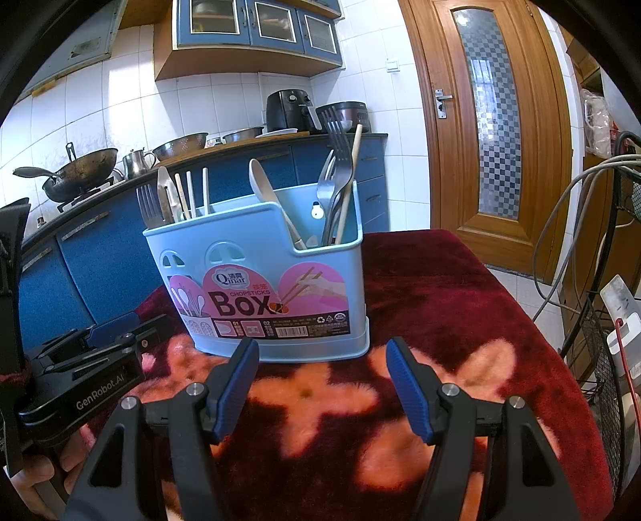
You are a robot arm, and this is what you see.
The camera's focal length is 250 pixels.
- What's the distance from my viewpoint to the point at <141, 260> (cm)? Roughly is fine.
= 54
- At what distance from the camera does the point at <303, 406> appear (cm)? Roughly is fine.
= 17
- If you stretched a string from the point at <480, 385> straight to the point at <386, 180>, how long would it be (cm)? Roughly is fine.
= 153
- I want to know how far the point at <116, 264> is from the camera. Answer in cm. Roughly is fine.
= 49
- depth of the point at <480, 385>
Answer in cm. Roughly is fine.
= 15
- 80 cm — is the point at <386, 180> closer than that to the camera?
= No.
- dist the point at <389, 404> to the point at <116, 264> (cm)? Roughly is fine.
= 69
- What is the depth value of the point at <335, 270> (cm)? Roughly is fine.
= 17
